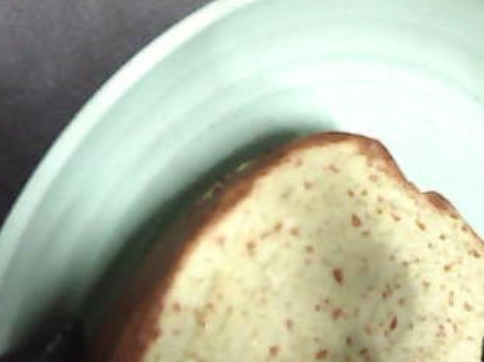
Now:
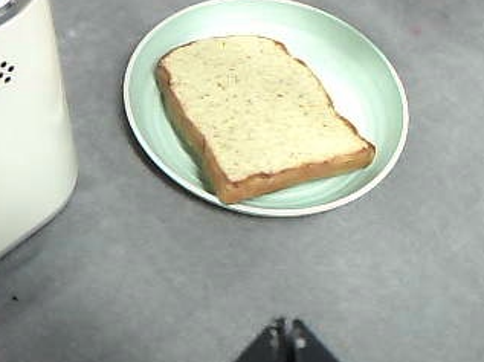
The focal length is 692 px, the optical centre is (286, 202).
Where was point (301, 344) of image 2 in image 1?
on the gripper
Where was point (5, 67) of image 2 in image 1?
out of view
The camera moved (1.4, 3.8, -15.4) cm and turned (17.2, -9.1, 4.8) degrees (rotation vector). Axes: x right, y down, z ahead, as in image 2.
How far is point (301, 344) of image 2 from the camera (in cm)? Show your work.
Same point in image 1: it moves with the camera, so can't triangulate
Depth by eye ~ 11.8 cm
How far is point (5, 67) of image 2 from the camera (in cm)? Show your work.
Same point in image 1: out of view, so can't triangulate
Depth by eye ~ 30.0 cm
